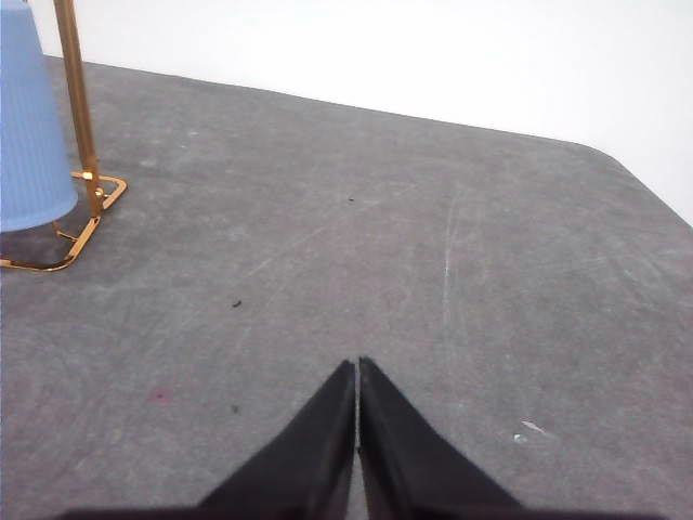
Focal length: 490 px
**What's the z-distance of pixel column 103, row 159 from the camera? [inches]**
17.1 inches from the camera.

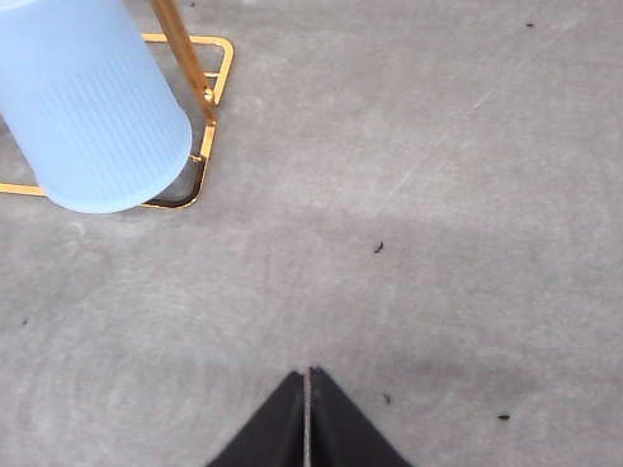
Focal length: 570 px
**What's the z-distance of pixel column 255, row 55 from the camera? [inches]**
14.9 inches from the camera.

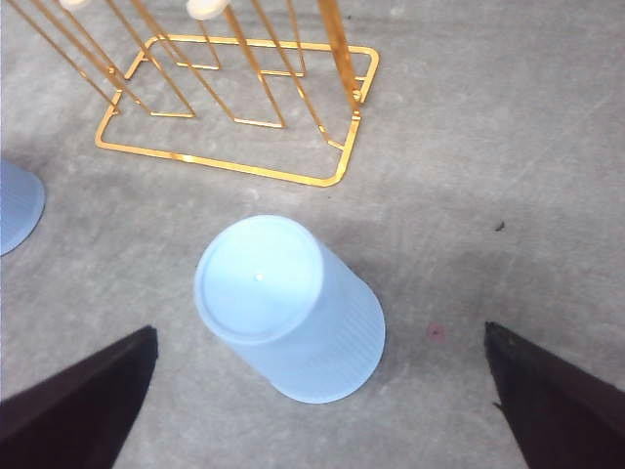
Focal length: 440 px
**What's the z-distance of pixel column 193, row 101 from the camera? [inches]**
15.1 inches from the camera.

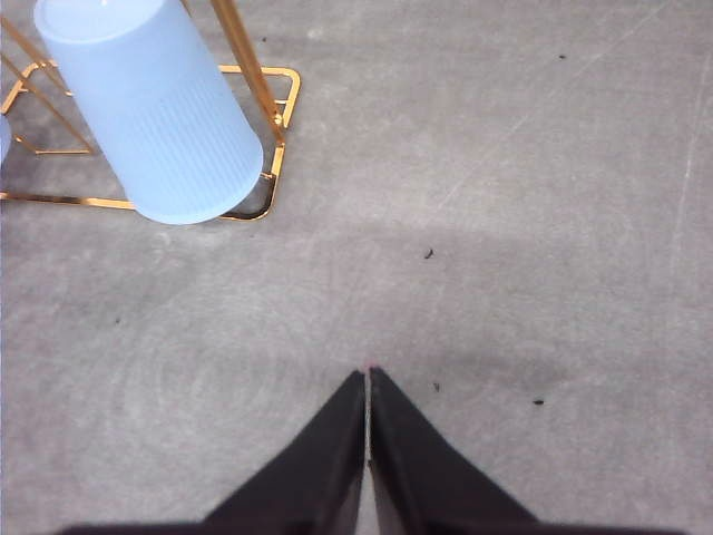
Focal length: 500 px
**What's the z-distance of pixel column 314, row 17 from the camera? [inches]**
15.9 inches from the camera.

